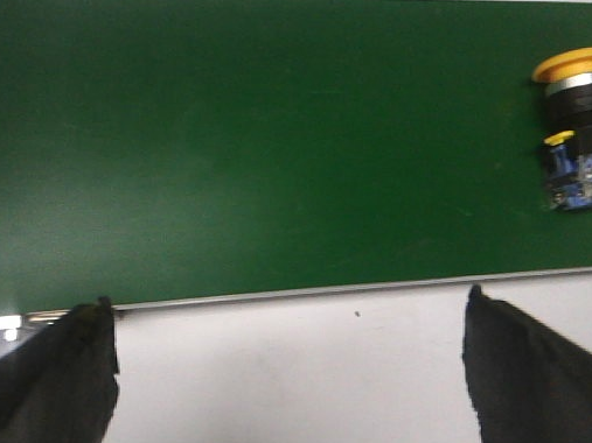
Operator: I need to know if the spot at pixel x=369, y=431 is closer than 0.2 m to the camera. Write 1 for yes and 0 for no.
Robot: 0
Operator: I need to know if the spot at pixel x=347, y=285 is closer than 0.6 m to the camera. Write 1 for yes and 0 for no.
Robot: 1
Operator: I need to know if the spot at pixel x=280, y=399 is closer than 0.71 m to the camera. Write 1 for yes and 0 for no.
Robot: 1
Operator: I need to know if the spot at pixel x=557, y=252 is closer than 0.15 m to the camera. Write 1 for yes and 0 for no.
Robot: 0
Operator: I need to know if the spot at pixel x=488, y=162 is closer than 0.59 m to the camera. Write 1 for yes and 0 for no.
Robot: 1
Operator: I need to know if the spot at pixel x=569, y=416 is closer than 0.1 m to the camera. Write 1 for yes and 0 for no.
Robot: 1
